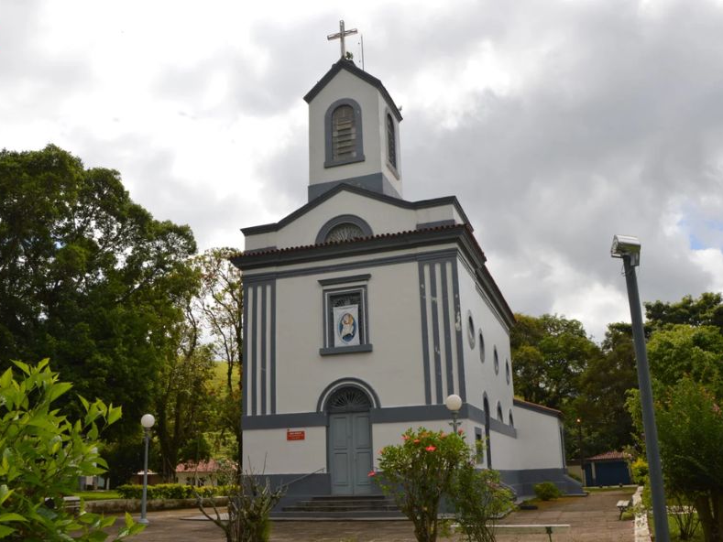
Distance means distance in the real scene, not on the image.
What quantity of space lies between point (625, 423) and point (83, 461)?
43.0 meters

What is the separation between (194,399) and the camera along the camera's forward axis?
104 ft

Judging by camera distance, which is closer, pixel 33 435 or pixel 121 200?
pixel 33 435

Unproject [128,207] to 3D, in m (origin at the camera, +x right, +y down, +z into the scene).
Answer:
(-8.19, -2.24, 24.11)

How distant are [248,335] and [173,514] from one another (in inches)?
273

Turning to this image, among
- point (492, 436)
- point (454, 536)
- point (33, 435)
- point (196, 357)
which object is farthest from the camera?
point (196, 357)

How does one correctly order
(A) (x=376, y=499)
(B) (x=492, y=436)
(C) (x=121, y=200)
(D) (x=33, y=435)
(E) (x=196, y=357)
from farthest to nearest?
(E) (x=196, y=357)
(C) (x=121, y=200)
(B) (x=492, y=436)
(A) (x=376, y=499)
(D) (x=33, y=435)

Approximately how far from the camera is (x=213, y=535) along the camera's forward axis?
47.2 ft

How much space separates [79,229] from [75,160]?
94.5 inches

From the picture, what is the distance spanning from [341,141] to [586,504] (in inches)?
530

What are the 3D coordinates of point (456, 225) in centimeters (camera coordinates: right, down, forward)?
(254, -121, 1841)

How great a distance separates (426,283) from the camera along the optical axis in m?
18.7

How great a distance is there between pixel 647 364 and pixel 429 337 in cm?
1146

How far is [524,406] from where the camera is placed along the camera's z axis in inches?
1030

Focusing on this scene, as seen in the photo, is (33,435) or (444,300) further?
(444,300)

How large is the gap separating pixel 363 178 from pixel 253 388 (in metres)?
7.36

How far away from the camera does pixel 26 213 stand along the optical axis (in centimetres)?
2051

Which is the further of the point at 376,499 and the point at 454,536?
the point at 376,499

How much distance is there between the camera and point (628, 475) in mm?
43287

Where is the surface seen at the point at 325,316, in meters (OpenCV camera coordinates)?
(-1.01, 1.28, 19.46)

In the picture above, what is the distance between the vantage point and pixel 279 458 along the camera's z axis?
18.8 metres

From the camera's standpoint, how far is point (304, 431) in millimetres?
18734

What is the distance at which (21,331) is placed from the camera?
20.4 metres
